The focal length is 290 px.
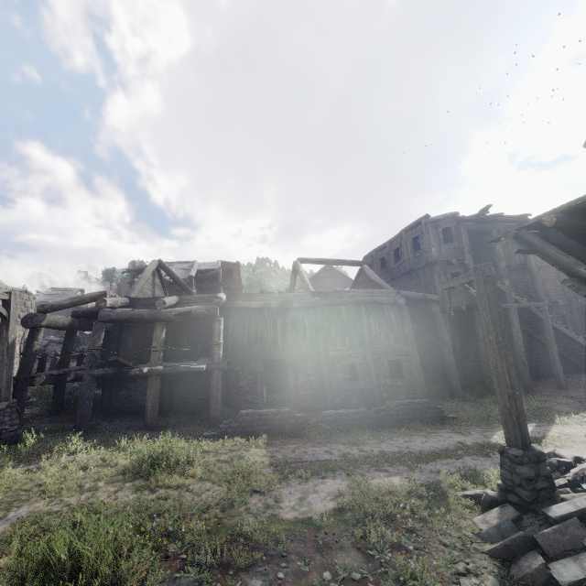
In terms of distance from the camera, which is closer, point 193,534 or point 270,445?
point 193,534

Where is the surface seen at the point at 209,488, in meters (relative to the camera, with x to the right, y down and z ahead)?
(-1.79, 4.18, 6.27)

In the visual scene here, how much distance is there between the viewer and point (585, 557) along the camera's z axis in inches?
152

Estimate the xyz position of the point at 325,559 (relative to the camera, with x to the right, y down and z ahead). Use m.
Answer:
(0.49, 4.00, 4.39)

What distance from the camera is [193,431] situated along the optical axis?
34.5ft

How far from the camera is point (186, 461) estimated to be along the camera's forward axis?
717 centimetres

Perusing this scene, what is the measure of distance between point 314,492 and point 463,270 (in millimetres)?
15873

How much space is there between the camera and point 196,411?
41.2 ft

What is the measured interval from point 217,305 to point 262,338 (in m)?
3.26

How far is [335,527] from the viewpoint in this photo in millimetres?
5125

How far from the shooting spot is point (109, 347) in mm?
13148

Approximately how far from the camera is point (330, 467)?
7.20 metres

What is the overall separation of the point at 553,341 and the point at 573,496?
16512 mm

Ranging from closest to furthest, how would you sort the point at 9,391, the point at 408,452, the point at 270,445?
the point at 408,452
the point at 270,445
the point at 9,391

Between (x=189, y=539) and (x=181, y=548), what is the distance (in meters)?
0.16

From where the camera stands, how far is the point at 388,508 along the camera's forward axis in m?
5.57

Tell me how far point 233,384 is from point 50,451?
6960 millimetres

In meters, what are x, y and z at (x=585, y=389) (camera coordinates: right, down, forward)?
(16.37, 5.40, 16.39)

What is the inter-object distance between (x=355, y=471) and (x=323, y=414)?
353 centimetres

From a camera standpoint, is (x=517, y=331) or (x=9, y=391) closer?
(x=9, y=391)

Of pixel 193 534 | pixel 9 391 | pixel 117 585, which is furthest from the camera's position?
pixel 9 391

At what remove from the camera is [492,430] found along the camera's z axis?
9.94m
